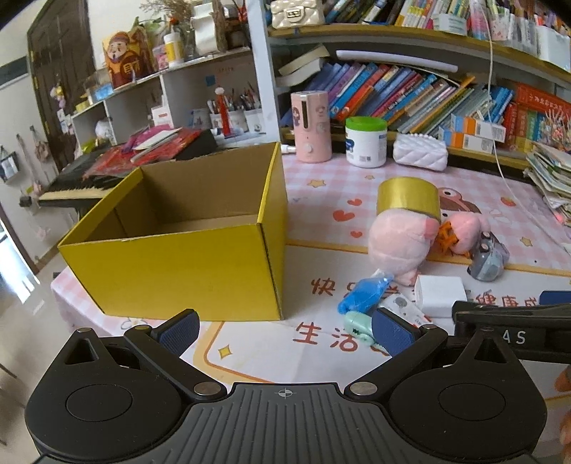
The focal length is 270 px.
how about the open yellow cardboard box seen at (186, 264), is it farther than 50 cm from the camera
Nope.

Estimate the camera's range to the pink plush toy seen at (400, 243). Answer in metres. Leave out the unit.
0.248

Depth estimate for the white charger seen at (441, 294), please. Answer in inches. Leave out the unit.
9.0

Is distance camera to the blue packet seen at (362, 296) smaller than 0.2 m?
Nope.

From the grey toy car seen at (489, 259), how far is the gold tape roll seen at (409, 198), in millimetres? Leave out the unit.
121

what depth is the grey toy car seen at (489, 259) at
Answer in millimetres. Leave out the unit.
239

